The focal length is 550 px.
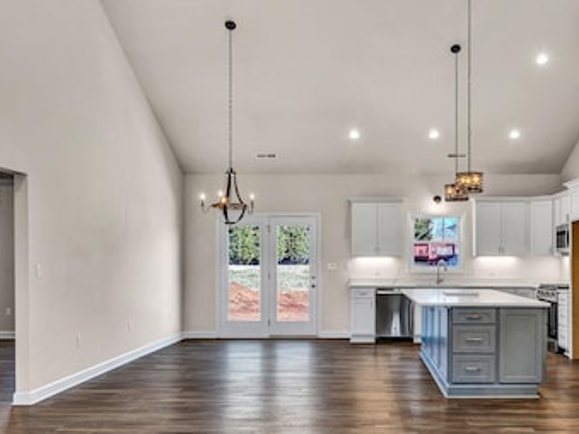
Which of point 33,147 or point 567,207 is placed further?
point 567,207

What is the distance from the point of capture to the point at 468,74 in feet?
23.4

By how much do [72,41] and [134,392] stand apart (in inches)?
139

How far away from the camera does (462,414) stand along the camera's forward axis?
424 centimetres

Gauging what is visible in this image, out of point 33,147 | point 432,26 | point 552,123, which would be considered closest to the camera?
point 33,147

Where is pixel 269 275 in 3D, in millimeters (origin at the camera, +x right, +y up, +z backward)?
(-317, -1025, -9506)

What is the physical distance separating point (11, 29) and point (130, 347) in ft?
12.8

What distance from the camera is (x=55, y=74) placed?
5.72 meters

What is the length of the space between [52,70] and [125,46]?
5.75ft

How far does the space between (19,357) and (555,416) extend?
4628 millimetres

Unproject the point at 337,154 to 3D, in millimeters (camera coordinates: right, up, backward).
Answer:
(809, 993, -9018)

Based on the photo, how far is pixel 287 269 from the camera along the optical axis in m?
9.46

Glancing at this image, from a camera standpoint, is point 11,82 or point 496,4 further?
point 496,4

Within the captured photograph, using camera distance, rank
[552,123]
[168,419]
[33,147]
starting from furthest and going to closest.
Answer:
[552,123], [33,147], [168,419]

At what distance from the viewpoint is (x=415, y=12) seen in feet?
21.0

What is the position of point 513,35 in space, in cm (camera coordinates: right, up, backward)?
(270, 218, -652)

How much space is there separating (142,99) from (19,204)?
3.06 metres

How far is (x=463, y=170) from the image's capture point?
892 cm

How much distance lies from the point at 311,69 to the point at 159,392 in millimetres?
4374

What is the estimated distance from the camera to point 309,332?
365 inches

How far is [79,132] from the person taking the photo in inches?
241

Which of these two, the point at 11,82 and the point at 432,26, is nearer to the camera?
the point at 11,82

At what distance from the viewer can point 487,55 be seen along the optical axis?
6.83 metres
